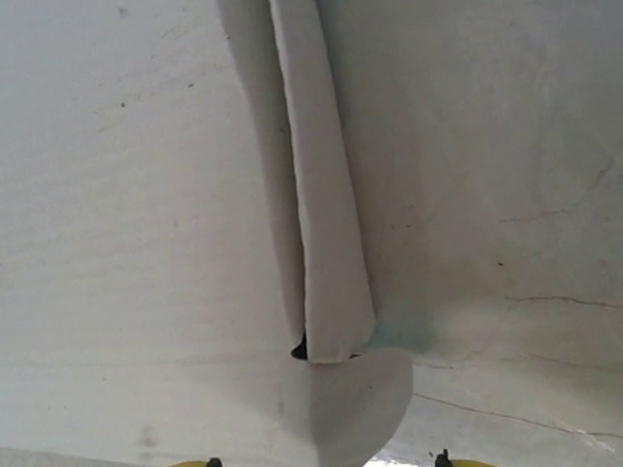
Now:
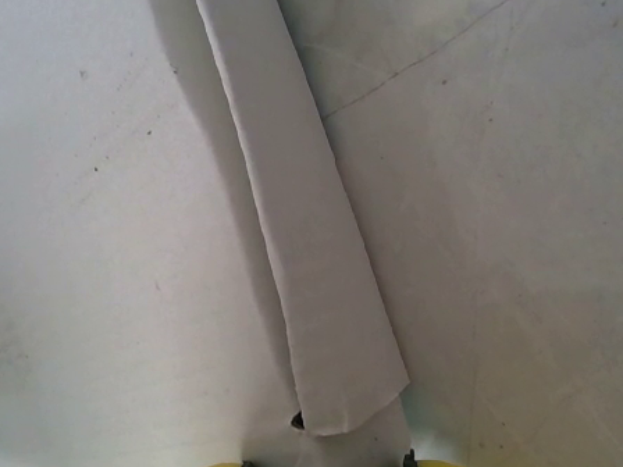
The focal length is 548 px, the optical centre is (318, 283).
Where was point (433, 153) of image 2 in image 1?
out of view
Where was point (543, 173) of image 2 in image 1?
out of view
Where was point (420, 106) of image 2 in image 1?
out of view
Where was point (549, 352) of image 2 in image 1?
[450, 141]
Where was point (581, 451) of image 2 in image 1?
[470, 219]
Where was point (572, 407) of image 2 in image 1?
[464, 185]
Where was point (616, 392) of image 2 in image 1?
[497, 167]
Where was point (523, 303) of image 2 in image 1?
[432, 102]
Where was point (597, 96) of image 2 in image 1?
out of view
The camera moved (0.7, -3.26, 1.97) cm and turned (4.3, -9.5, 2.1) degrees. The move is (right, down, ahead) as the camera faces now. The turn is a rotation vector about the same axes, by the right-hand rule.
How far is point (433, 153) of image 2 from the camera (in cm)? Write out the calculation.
In image 1: out of view, so can't triangulate
Estimated depth ~ 9.2 cm
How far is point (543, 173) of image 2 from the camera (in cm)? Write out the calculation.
In image 1: out of view, so can't triangulate
Estimated depth ~ 8.2 cm
